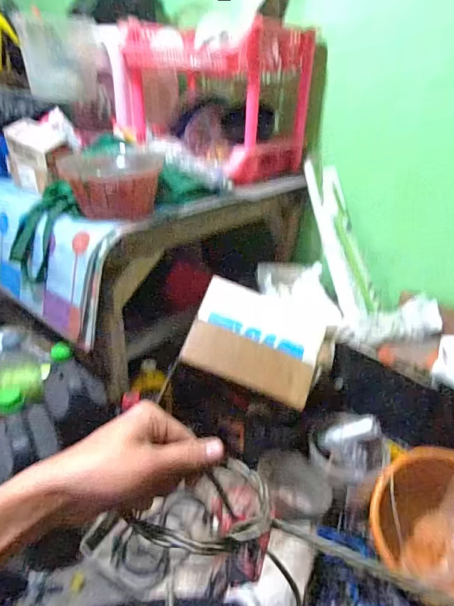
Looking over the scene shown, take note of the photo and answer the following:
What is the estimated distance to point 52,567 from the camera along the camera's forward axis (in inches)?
30.93

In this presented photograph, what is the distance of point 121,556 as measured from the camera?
2.695ft

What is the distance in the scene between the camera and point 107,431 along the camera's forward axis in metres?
0.313

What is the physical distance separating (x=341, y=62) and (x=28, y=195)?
0.838 m

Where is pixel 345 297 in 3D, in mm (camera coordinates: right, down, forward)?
(320, -15, 1106)

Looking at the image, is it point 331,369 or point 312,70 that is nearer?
point 331,369

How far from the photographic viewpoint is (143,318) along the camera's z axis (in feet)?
3.212

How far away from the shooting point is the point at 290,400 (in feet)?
2.672

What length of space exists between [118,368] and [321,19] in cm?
97.5

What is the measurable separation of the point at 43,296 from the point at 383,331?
2.614 ft

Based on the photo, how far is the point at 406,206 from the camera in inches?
42.79

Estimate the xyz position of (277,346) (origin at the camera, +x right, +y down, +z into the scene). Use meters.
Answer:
(0.102, 0.089, 0.833)

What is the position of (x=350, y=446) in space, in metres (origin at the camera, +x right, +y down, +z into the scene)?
(0.258, 0.299, 0.856)

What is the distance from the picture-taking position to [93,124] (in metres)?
1.226

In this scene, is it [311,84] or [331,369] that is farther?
[311,84]

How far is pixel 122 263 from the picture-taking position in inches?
31.91

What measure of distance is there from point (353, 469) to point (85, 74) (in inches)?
48.18

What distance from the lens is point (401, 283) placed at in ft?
3.765

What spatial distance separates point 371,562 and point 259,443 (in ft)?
2.242

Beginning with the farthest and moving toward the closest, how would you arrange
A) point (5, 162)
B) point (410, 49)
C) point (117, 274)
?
point (5, 162)
point (410, 49)
point (117, 274)

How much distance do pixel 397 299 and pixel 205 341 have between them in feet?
2.077

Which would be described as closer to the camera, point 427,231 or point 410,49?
point 410,49

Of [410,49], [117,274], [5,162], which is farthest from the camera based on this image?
[5,162]
